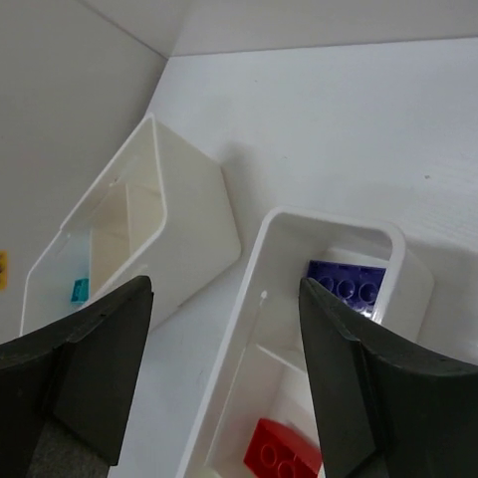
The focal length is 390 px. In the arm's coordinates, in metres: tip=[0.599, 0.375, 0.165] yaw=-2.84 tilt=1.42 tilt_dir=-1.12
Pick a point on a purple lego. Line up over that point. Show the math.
Purple lego: pixel (348, 284)
Where the gripper would land: (393, 343)
Offset right in the image: about -0.015 m
Offset up in the image: about 0.037 m
Image right, in the arm's axes = (cos(yaw), sin(yaw)) = (cos(-2.84), sin(-2.84)) = (-0.955, -0.297)
Image up, in the arm's axes = (-sin(yaw), cos(yaw)) = (0.297, -0.955)
Move = offset right * image right + offset up * image up = -0.015 * (-0.955, -0.297) + 0.037 * (0.297, -0.955) = (0.025, -0.031) m
New position = tip + move = (0.599, 0.375) + (0.025, -0.031) = (0.624, 0.344) m
Distance to move = sqrt(0.025^2 + (-0.031)^2) = 0.040 m
Lined up before moving (within 0.02 m)? 0.040 >= 0.02, so no
